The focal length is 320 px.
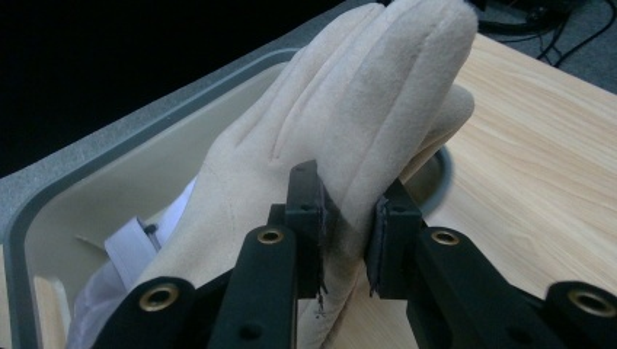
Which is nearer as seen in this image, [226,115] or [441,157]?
[441,157]

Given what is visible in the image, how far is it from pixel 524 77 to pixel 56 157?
5.100ft

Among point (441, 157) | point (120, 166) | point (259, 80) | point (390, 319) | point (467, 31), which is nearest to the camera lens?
point (467, 31)

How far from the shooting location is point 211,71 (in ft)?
4.654

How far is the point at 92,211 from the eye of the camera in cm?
26.3

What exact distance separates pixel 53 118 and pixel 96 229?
1.230 m

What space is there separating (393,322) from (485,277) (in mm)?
194

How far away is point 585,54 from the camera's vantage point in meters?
1.227

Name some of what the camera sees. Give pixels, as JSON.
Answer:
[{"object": "glove", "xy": [349, 102]}]

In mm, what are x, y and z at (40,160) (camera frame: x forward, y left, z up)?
(1262, 1078, 54)

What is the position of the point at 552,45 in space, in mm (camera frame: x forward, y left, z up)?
(1273, -991, 521)

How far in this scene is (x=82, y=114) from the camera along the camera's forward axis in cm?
123.1

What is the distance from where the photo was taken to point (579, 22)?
132.3 cm

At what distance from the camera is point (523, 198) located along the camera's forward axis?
263 mm

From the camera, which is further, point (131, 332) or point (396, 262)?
point (396, 262)

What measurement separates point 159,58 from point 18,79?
0.451m

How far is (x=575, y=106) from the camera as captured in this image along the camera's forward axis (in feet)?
1.000

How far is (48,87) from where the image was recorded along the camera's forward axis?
3.653ft
